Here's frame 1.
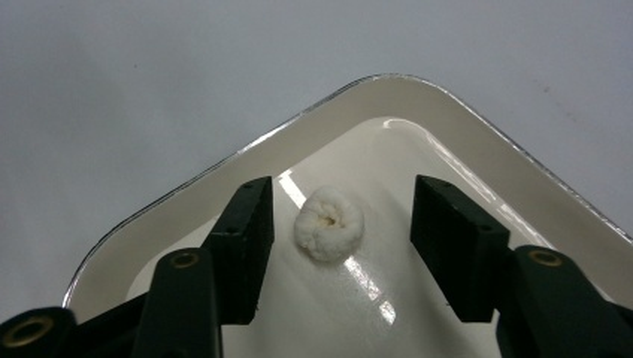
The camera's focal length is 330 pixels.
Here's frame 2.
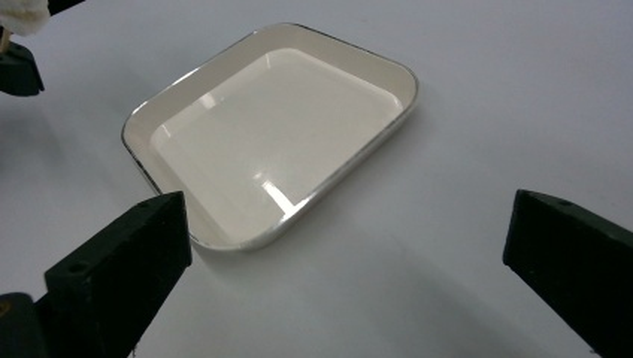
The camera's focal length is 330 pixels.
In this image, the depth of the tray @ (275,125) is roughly 206 millimeters.
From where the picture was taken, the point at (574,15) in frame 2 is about 215 millimeters away.
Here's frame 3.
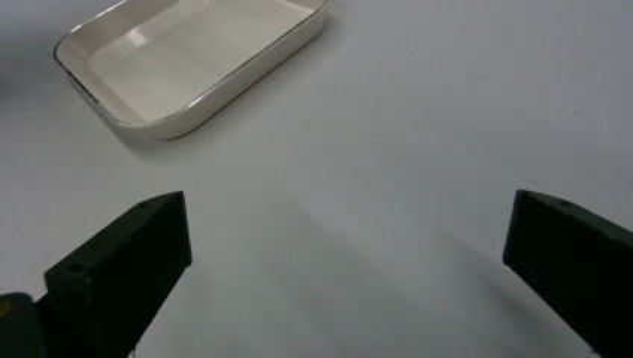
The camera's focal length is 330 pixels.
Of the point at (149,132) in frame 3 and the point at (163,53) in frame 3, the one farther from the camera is the point at (163,53) in frame 3.
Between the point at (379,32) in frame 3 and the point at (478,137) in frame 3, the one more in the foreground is the point at (478,137) in frame 3.
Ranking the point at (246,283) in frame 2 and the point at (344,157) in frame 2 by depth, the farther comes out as the point at (344,157) in frame 2.
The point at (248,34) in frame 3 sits 213 millimeters from the camera.
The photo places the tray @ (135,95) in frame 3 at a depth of 197 millimeters.
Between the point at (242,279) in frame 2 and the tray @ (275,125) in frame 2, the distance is 98 millimeters.
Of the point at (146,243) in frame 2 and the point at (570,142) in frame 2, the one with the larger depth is the point at (570,142) in frame 2.
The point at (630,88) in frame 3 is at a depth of 140 millimeters.
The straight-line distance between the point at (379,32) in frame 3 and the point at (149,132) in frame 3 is 141 millimeters.
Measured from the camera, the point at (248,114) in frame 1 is 145 millimeters away.
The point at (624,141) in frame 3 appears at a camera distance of 126 millimeters.
